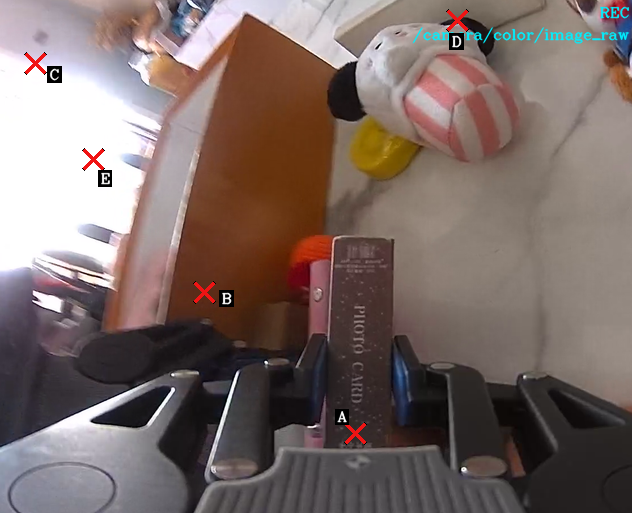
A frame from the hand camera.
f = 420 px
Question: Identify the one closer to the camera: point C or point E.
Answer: Point C.

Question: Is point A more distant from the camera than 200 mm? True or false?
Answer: False.

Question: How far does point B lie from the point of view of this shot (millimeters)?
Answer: 258 mm.

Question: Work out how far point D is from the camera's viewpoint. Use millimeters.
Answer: 223 mm.

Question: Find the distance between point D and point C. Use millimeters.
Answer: 2873 mm.

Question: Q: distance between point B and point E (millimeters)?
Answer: 2802 mm.

